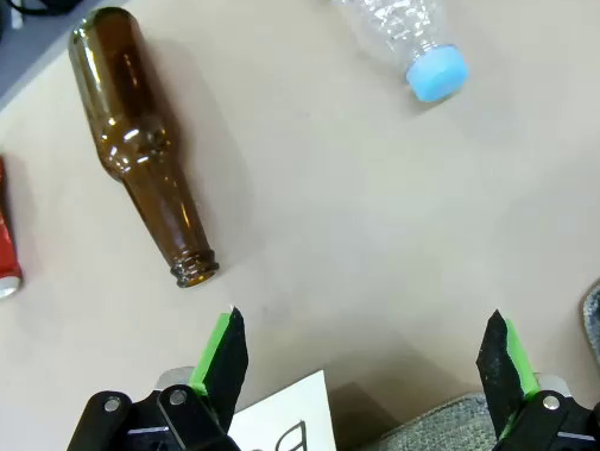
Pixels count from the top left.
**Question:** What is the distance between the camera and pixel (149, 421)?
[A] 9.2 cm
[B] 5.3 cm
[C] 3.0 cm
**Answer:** A

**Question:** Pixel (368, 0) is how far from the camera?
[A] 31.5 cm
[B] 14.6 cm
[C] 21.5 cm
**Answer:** C

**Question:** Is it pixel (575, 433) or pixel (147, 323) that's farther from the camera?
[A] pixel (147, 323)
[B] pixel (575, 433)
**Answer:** A

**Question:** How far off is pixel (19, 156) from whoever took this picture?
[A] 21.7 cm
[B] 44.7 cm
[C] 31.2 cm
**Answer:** C

